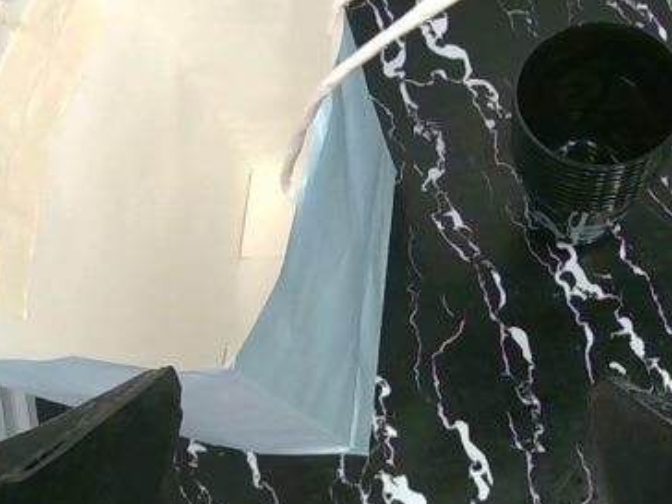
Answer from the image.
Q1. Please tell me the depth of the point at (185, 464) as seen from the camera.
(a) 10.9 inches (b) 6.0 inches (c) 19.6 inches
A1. (c) 19.6 inches

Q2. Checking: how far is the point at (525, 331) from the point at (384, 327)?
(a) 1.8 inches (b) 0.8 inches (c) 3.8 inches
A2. (c) 3.8 inches

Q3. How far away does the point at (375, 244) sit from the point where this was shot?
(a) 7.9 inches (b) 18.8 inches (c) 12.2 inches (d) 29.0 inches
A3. (b) 18.8 inches

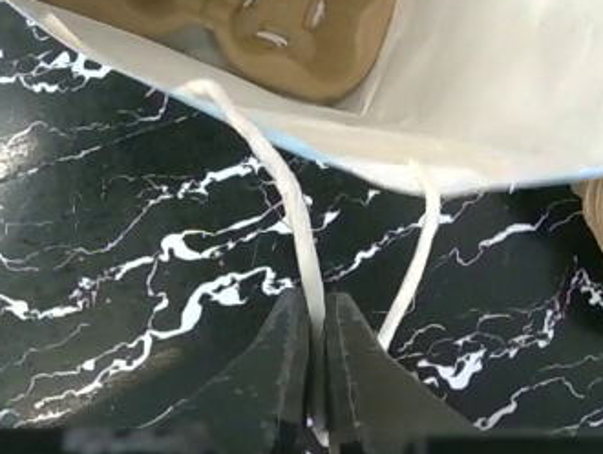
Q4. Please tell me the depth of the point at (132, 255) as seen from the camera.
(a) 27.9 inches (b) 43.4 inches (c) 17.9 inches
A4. (c) 17.9 inches

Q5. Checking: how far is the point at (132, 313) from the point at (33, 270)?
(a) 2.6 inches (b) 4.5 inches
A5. (a) 2.6 inches

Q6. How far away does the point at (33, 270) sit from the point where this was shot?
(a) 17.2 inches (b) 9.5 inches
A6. (a) 17.2 inches

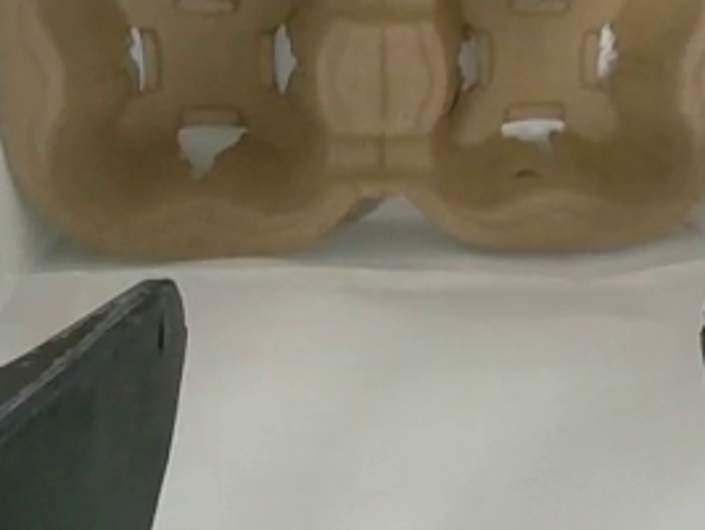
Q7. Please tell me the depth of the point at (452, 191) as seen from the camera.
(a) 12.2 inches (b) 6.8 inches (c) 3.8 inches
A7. (a) 12.2 inches

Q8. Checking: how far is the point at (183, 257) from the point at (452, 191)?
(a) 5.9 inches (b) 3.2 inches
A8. (b) 3.2 inches

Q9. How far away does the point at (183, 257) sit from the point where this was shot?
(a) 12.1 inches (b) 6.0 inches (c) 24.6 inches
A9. (a) 12.1 inches

